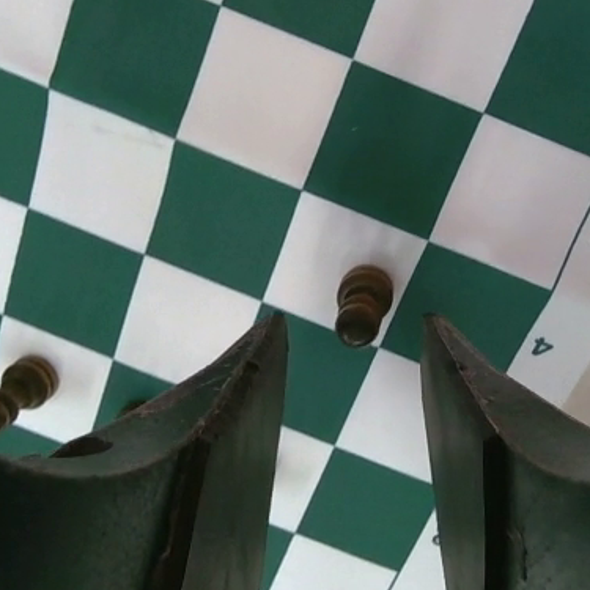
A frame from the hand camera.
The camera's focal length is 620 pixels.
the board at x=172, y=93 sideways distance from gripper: 1.9 inches to the left
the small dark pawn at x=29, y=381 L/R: left
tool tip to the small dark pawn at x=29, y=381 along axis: 0.3 inches
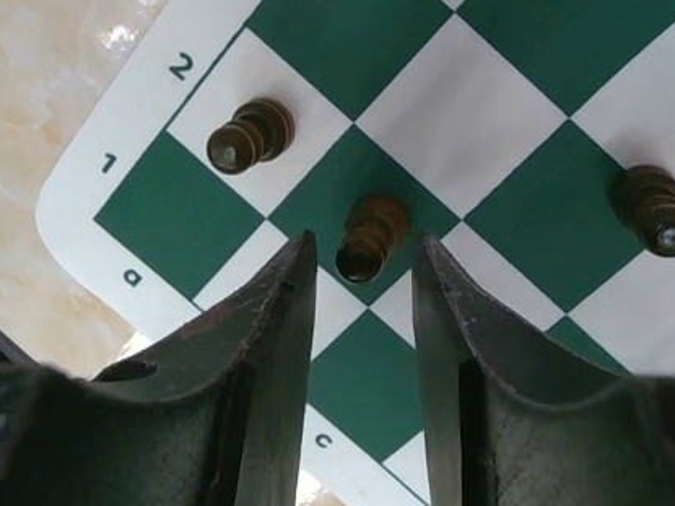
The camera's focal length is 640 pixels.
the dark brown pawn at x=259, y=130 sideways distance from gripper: 1.0 inches to the left
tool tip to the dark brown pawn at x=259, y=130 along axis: 0.9 inches
